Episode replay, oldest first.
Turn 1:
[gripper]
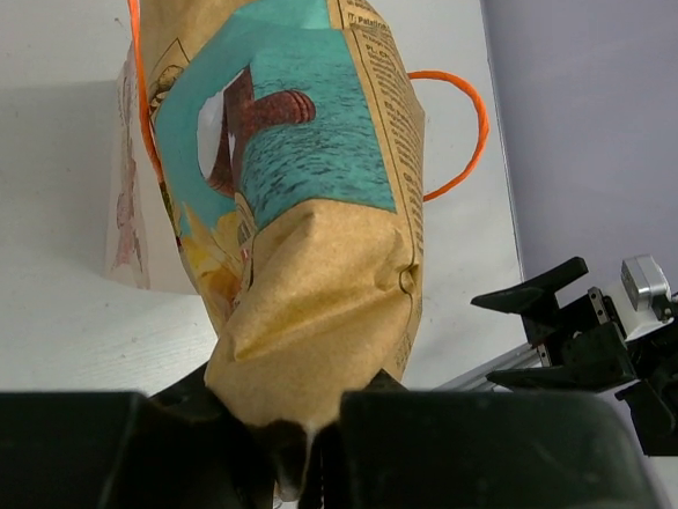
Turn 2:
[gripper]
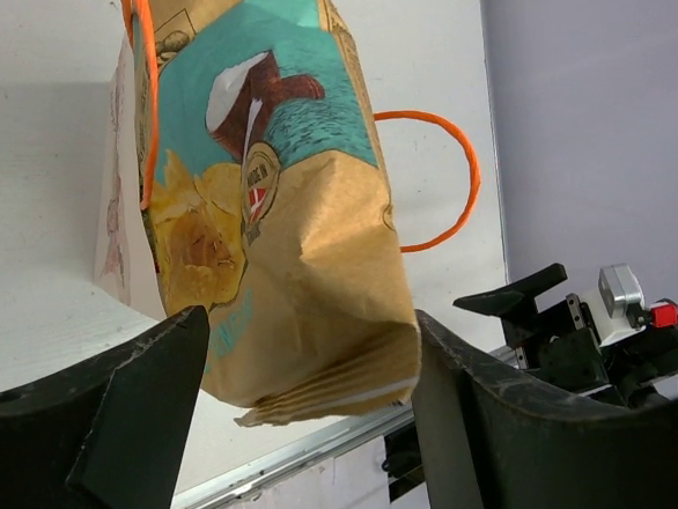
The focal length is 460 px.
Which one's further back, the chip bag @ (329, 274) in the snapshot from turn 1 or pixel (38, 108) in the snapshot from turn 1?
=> pixel (38, 108) in the snapshot from turn 1
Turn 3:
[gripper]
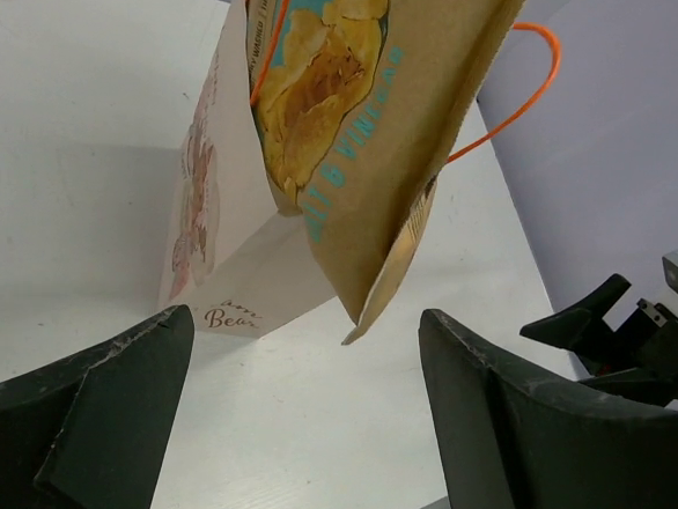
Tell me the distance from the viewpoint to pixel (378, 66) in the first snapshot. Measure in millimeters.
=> 132
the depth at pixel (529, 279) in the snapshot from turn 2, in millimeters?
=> 518
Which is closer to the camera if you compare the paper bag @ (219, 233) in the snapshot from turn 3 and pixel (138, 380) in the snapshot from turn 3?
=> pixel (138, 380) in the snapshot from turn 3
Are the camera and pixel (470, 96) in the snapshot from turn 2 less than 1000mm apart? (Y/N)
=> Y
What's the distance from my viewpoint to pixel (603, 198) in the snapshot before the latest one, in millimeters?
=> 732
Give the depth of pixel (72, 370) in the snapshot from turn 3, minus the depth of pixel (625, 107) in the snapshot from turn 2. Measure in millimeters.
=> -597
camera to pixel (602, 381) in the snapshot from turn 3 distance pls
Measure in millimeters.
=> 419
